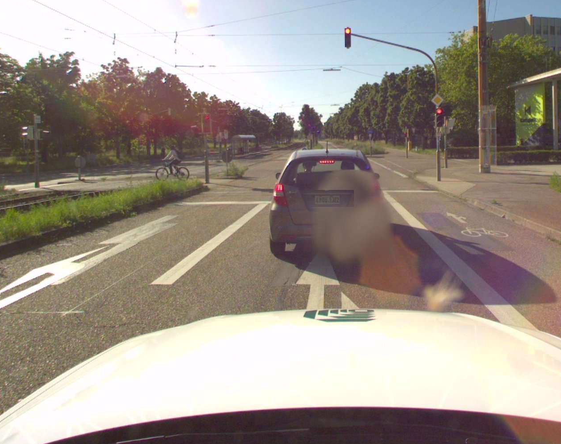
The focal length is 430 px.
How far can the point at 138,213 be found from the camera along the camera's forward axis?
11139 millimetres

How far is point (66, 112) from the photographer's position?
4743 cm

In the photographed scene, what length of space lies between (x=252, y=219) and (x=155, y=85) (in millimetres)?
67028

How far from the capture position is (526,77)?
45.4 metres

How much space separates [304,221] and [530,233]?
4309 millimetres

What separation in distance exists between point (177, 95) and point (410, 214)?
213 feet

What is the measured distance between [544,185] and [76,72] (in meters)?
44.8

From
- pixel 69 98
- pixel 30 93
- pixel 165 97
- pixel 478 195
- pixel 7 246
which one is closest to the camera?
pixel 7 246

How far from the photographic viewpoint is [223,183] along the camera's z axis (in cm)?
1949

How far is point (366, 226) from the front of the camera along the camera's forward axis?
5.81 m

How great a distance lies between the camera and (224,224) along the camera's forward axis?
29.7 feet

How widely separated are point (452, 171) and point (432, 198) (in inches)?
458

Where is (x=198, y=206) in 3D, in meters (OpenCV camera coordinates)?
(-2.12, -0.47, 12.07)

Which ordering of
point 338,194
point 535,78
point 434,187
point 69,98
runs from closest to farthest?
point 338,194 → point 434,187 → point 535,78 → point 69,98

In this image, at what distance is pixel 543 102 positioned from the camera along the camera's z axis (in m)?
43.2

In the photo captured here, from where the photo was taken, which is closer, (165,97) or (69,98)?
(69,98)

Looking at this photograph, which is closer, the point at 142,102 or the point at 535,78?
the point at 535,78

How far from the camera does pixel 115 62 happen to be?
57476 millimetres

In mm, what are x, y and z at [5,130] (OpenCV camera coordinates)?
(-24070, -8302, 40773)

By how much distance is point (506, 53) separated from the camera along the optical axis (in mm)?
45973

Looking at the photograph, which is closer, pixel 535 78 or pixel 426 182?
pixel 426 182

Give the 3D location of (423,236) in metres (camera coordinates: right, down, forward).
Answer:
(2.48, 0.25, 7.33)

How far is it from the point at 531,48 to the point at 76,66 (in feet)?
178
